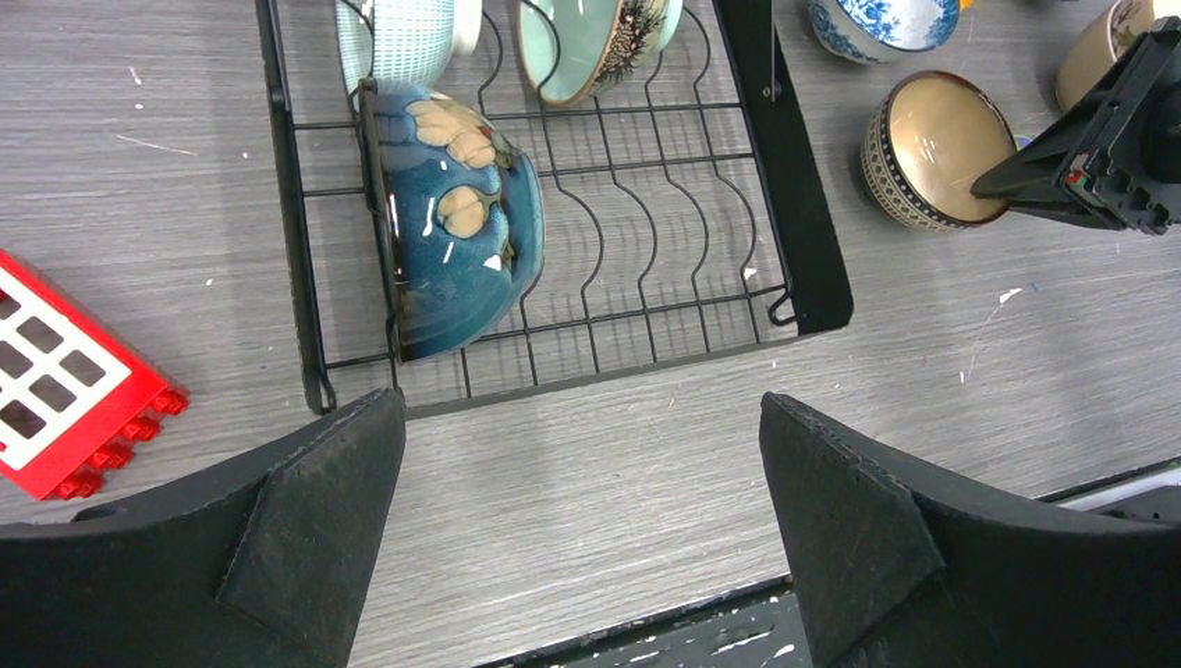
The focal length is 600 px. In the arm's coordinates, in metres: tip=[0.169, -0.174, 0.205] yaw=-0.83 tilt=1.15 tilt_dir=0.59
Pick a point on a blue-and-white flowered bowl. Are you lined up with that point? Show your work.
Blue-and-white flowered bowl: at (871, 31)
Going straight down, the gripper lands at: (471, 455)
Gap right in the picture ≈ 0.239 m
Gap up in the picture ≈ 0.279 m
Picture right, in the arm's axes = (cos(yaw), sin(yaw)) = (cos(-0.83), sin(-0.83)) = (0.675, -0.738)
Picture up, in the arm's axes = (-sin(yaw), cos(yaw)) = (0.738, 0.675)
Move = gap right * picture right + gap up * picture up = 0.239 * (0.675, -0.738) + 0.279 * (0.738, 0.675) = (0.367, 0.012) m
Target = tip + move = (0.169, -0.174) + (0.367, 0.012) = (0.536, -0.162) m
Length of the move = sqrt(0.367^2 + 0.012^2) = 0.367 m
Lined up (within 0.02 m)? 0.367 >= 0.02, so no
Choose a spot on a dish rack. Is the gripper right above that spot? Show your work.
Dish rack: at (695, 272)
Going straight down, the gripper lands at: (471, 455)
Gap right in the picture ≈ 0.126 m
Gap up in the picture ≈ 0.111 m
Picture right, in the arm's axes = (cos(yaw), sin(yaw)) = (cos(-0.83), sin(-0.83)) = (0.675, -0.738)
Picture up, in the arm's axes = (-sin(yaw), cos(yaw)) = (0.738, 0.675)
Move = gap right * picture right + gap up * picture up = 0.126 * (0.675, -0.738) + 0.111 * (0.738, 0.675) = (0.167, -0.018) m
Target = tip + move = (0.169, -0.174) + (0.167, -0.018) = (0.336, -0.192) m
Length of the move = sqrt(0.167^2 + (-0.018)^2) = 0.168 m
Lined up (within 0.02 m)? 0.168 >= 0.02, so no
